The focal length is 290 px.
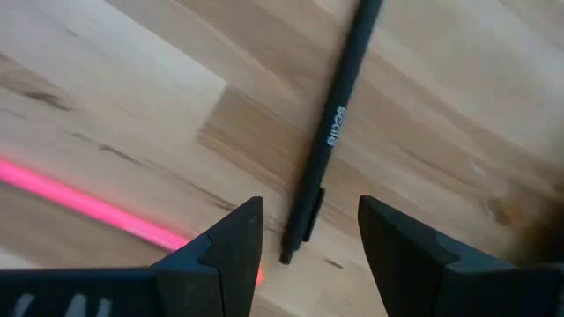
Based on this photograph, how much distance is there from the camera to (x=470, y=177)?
149 millimetres

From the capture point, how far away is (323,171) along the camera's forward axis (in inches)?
5.43

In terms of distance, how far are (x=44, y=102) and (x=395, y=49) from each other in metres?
0.166

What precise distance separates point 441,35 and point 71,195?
19.4 centimetres

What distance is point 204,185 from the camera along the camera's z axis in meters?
0.143

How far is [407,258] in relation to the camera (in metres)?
0.071

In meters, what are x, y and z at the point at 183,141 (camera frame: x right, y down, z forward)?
(-0.050, -0.009, 0.138)

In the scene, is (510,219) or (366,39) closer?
(366,39)

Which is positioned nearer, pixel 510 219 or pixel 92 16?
pixel 92 16

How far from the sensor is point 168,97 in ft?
0.439

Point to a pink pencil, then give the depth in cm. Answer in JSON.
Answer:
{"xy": [79, 202], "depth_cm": 13.9}

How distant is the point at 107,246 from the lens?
0.148 meters

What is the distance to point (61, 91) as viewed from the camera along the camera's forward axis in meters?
0.131

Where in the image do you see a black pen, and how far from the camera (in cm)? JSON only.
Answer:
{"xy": [333, 132], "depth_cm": 13.2}

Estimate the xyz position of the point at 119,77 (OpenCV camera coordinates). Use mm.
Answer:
(-77, -38, 131)

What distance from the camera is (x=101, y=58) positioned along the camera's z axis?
0.422ft

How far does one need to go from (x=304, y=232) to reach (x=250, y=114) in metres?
0.065

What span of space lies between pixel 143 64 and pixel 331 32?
0.088 m
